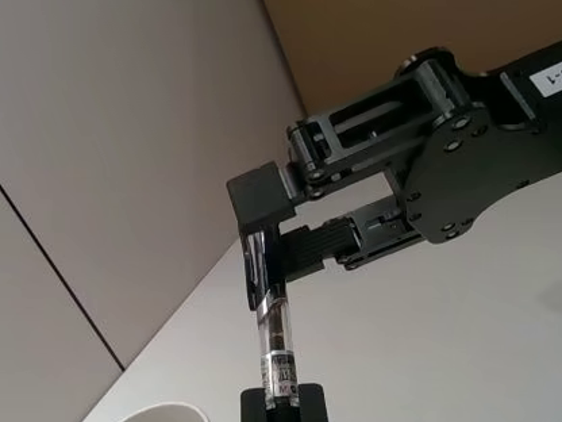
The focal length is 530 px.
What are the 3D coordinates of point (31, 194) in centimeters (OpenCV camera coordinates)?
(-24.6, -1.7, 51.5)

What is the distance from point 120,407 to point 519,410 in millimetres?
362

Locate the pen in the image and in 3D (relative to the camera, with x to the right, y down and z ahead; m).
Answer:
(273, 334), at (-0.002, 0.039, 0.169)

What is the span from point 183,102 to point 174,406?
0.499 m

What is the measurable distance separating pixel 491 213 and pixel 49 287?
1.557ft

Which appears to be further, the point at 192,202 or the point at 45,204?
the point at 192,202

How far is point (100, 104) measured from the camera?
23.63 inches

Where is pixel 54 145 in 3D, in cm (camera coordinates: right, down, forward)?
(-23.5, -6.8, 54.4)

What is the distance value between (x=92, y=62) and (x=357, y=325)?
0.408 meters

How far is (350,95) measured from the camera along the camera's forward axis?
0.867 metres

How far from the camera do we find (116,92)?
0.624 meters

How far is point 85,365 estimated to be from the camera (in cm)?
53.8

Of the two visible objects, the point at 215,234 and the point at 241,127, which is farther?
the point at 241,127

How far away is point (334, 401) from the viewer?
425mm

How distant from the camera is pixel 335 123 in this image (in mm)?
151

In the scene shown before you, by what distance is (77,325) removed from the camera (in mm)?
538

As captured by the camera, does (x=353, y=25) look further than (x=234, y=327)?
Yes

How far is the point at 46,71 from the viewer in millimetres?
546
